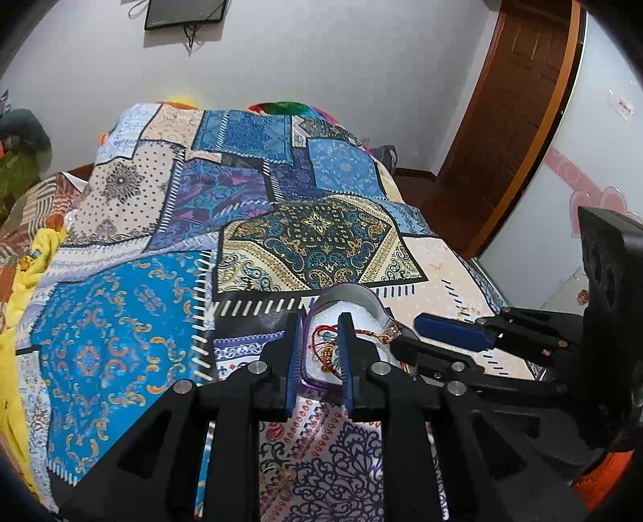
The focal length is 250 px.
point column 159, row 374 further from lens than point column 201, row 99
no
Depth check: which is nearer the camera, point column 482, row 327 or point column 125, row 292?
Point column 482, row 327, it seems.
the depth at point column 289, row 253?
Somewhere near 25 centimeters.
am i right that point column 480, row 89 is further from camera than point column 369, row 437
yes
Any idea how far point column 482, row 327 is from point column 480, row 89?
It comes to 219 centimeters.
